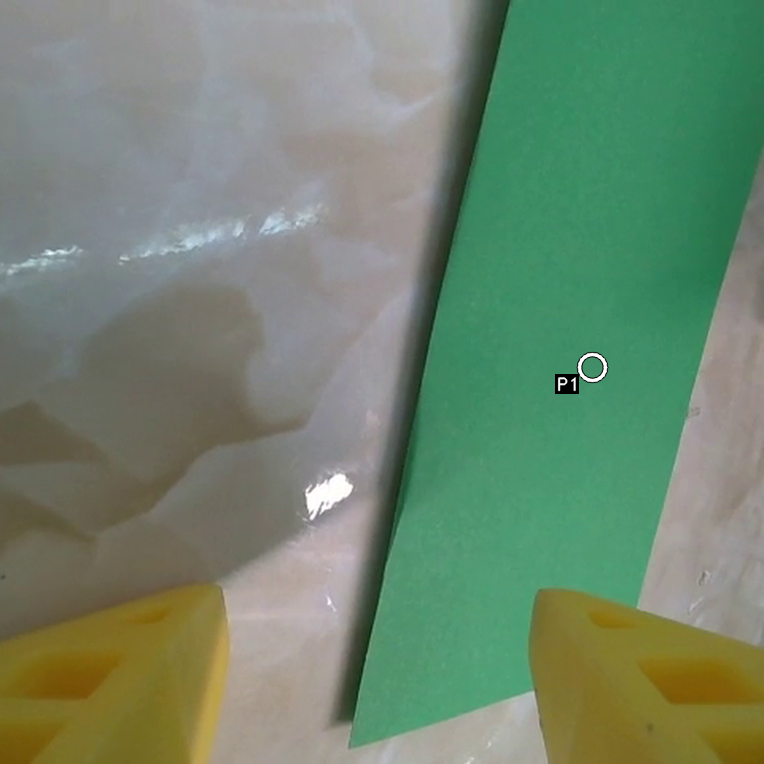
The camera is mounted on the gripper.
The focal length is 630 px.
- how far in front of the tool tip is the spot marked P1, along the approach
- 0.067 m
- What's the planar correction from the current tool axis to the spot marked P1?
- 0.050 m to the right and 0.011 m up
